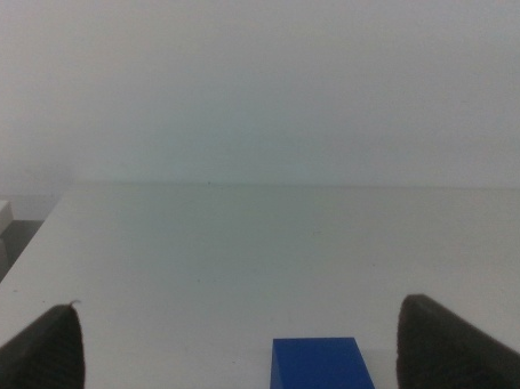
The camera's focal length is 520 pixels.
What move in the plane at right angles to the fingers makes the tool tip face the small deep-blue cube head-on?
5.1 centimeters right, then 12.0 centimeters down

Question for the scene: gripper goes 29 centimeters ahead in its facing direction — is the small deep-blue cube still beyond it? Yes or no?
No

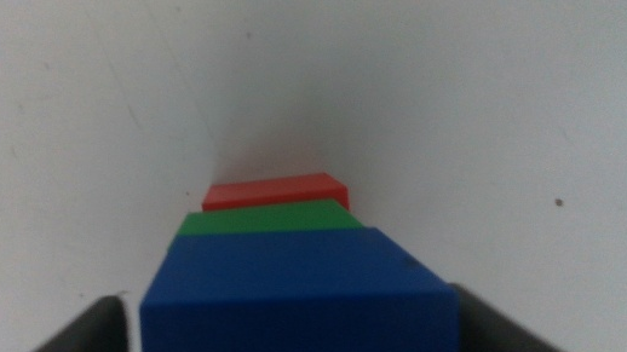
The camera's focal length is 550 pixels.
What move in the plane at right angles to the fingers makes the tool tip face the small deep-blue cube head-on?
0.3 centimeters right, then 1.5 centimeters up

